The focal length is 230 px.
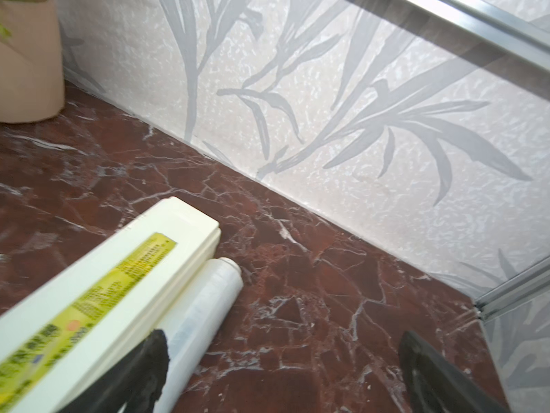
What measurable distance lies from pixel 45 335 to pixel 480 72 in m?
0.605

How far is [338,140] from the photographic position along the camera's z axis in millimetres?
482

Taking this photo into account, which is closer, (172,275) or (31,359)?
(31,359)

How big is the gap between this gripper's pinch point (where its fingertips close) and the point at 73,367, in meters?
0.185

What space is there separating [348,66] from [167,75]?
39.6 centimetres

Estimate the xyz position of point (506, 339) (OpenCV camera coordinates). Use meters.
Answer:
(0.495, 0.265, 0.482)

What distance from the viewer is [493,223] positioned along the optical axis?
0.461 meters

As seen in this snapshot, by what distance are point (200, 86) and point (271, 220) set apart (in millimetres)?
320

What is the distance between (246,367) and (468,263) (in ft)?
1.748

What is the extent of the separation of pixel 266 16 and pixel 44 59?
388 millimetres

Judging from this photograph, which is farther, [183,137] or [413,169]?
[183,137]

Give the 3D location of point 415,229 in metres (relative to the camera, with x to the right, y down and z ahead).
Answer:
(0.320, 0.049, 0.521)

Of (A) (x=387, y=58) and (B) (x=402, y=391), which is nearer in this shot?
(B) (x=402, y=391)

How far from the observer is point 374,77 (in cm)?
40.8

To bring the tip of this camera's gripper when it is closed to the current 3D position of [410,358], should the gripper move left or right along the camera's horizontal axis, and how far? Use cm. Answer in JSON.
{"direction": "right", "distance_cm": 4.2}

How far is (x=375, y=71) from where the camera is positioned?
0.403 metres

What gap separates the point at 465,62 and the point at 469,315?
0.453 metres

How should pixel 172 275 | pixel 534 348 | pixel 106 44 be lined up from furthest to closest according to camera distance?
pixel 106 44 > pixel 534 348 > pixel 172 275

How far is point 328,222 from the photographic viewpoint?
0.530m

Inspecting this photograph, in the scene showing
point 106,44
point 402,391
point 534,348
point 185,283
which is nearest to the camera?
point 185,283

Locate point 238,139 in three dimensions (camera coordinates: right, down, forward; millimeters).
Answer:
(-87, -148, 553)

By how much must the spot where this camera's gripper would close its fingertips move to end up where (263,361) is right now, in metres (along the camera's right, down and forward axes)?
(-0.022, 0.135, 0.203)

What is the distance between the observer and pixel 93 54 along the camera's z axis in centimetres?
56.2

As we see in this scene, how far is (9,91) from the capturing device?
39.3 cm

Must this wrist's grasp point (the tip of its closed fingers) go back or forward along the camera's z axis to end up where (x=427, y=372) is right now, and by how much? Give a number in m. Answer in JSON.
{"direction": "back", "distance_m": 0.021}

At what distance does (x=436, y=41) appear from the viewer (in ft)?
1.173

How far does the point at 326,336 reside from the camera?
34.6 centimetres
